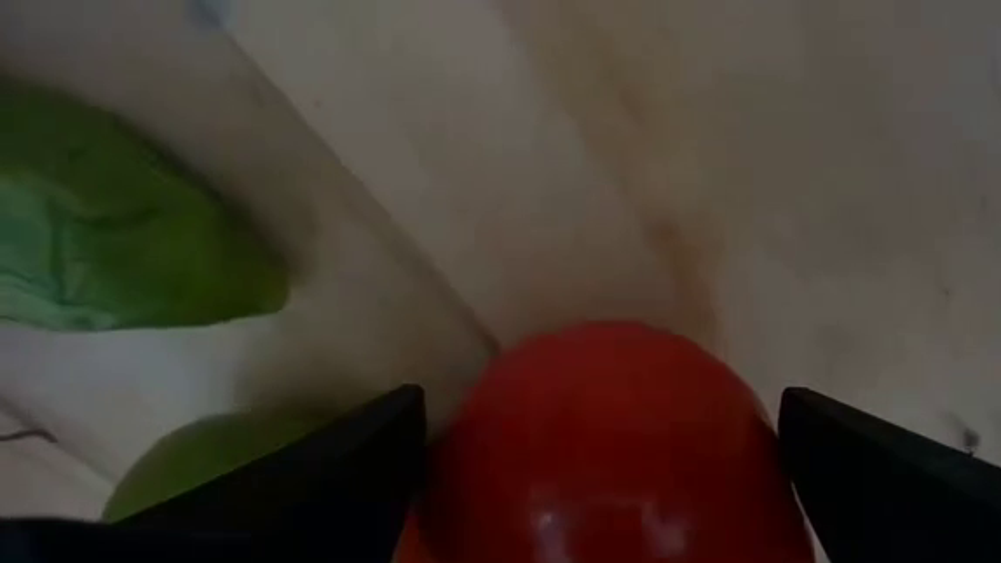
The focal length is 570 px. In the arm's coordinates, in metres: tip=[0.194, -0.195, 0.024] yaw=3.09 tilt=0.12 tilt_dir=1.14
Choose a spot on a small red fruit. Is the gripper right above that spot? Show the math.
Small red fruit: pixel (600, 471)
Spot straight below the gripper: (614, 417)
Error right in the image ≈ -0.003 m
Error up in the image ≈ 0.003 m
Image right, in the arm's axes = (cos(yaw), sin(yaw)) = (cos(3.09), sin(3.09)) = (-0.999, 0.052)
Image up, in the arm's axes = (-sin(yaw), cos(yaw)) = (-0.052, -0.999)
Move = error right × image right + error up × image up = -0.003 × (-0.999, 0.052) + 0.003 × (-0.052, -0.999) = (0.003, -0.003) m
Goal = tip + move = (0.194, -0.195) + (0.003, -0.003) = (0.197, -0.198) m
Distance to move = √(0.003² + (-0.003)²) = 0.004 m
Lined up (within 0.02 m)? 0.004 < 0.02, so yes
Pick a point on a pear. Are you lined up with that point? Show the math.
Pear: pixel (192, 471)
Spot straight below the gripper: (614, 417)
Error right in the image ≈ -0.093 m
Error up in the image ≈ -0.021 m
Image right, in the arm's axes = (cos(yaw), sin(yaw)) = (cos(3.09), sin(3.09)) = (-0.999, 0.052)
Image up, in the arm's axes = (-sin(yaw), cos(yaw)) = (-0.052, -0.999)
Move = error right × image right + error up × image up = -0.093 × (-0.999, 0.052) + (-0.021) × (-0.052, -0.999) = (0.094, 0.016) m
Goal = tip + move = (0.194, -0.195) + (0.094, 0.016) = (0.288, -0.179) m
Distance to move = √(0.094² + 0.016²) = 0.095 m
Lined up (within 0.02 m)? 0.095 ≥ 0.02, so no
